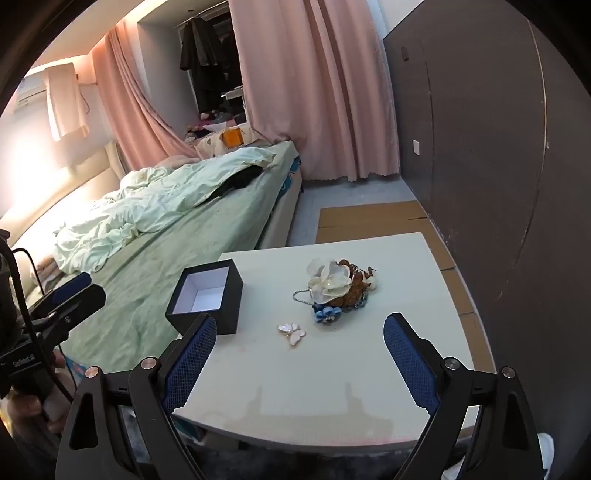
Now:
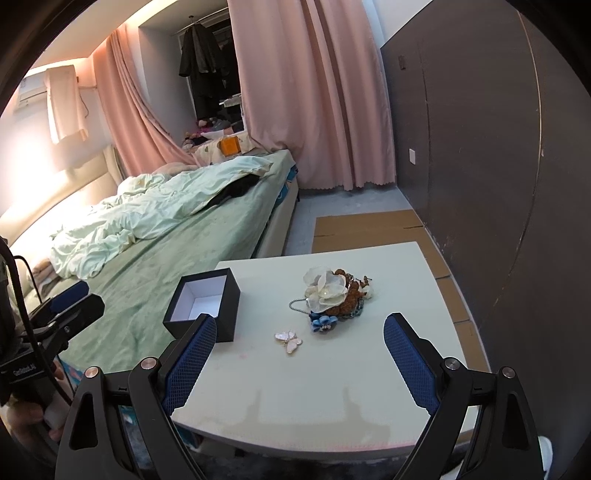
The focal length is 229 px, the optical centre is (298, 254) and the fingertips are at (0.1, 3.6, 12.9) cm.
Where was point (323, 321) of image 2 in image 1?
[326, 312]
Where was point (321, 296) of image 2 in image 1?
[324, 287]
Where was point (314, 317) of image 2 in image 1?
[318, 308]
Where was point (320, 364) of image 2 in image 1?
[323, 357]
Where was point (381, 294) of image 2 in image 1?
[386, 285]
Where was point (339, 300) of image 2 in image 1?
[343, 291]
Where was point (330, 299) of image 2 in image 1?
[334, 290]
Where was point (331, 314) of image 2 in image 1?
[335, 305]
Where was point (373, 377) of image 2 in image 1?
[376, 370]
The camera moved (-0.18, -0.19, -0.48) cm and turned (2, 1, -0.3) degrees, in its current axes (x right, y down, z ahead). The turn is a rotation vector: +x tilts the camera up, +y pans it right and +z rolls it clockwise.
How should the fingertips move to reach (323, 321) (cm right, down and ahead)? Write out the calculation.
Match in image 1: (326, 312)
Lens distortion: small
With the camera's turn undone = (326, 312) rotated by (-2, -1, 0.3) degrees = (322, 321)
Disparity in x = 322 − 323 = -1 px, too small to triangulate
Depth ≈ 29.2 cm
Right of the camera ≈ 3.2 cm
Down from the camera ≈ 8.8 cm
Offset = (right, down, depth) − fingertips = (3.2, 8.8, 29.2) − (0.1, 3.6, 12.9) = (3.1, 5.2, 16.3) cm
Is that point where the fingertips would close? no
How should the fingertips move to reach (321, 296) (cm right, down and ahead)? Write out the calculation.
Match in image 1: (324, 287)
Lens distortion: small
With the camera's turn undone = (324, 287) rotated by (-2, -1, 0.3) degrees = (320, 295)
Disparity in x = 320 − 321 = -1 px, too small to triangulate
Depth ≈ 31.0 cm
Right of the camera = (x − centre x) × depth ÷ focal length = (321 − 298) × 31.0 ÷ 229 = 3.1 cm
Down from the camera = (y − centre y) × depth ÷ focal length = (296 − 254) × 31.0 ÷ 229 = 5.7 cm
Offset = (right, down, depth) − fingertips = (3.1, 5.7, 31.0) − (0.1, 3.6, 12.9) = (3.0, 2.1, 18.1) cm
Is that point where the fingertips would close? no
